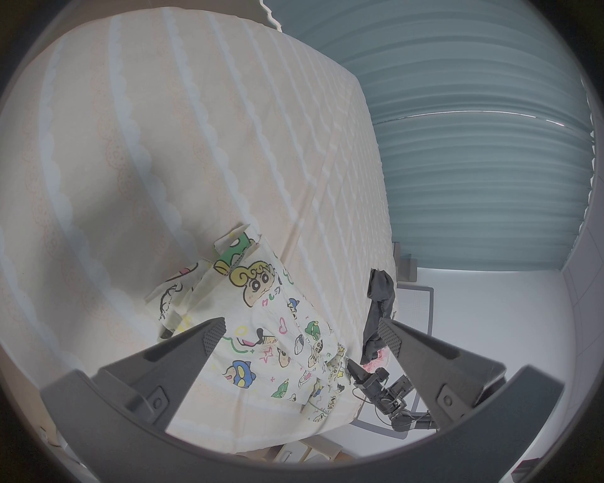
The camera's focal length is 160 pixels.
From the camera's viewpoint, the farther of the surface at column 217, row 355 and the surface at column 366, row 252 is the surface at column 366, row 252.
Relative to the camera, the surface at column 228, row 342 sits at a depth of 13 cm.
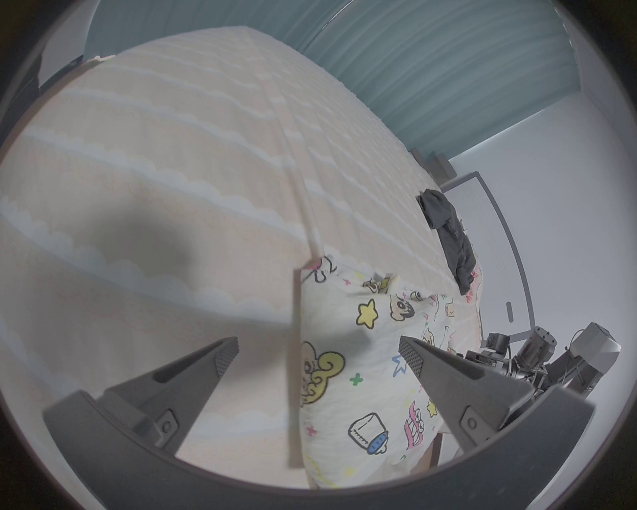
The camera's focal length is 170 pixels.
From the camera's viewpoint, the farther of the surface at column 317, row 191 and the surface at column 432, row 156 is the surface at column 432, row 156.
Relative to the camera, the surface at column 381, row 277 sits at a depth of 23 cm.
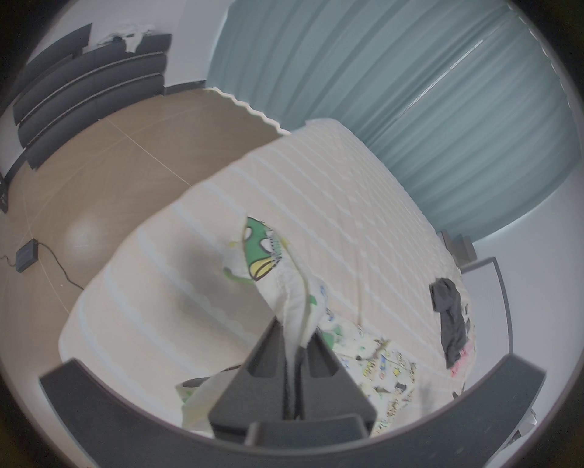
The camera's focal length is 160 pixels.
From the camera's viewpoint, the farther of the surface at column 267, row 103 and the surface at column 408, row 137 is the surface at column 267, row 103.
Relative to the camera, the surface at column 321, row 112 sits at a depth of 107 cm.
